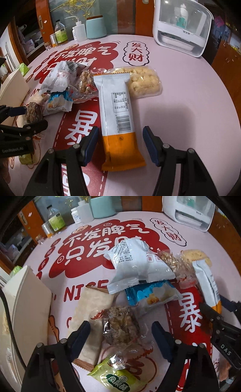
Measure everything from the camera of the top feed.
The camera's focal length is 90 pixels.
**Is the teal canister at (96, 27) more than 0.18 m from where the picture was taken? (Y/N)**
Y

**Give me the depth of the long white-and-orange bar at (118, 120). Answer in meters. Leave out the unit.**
0.10

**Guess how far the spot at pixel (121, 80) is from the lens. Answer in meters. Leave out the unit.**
0.12

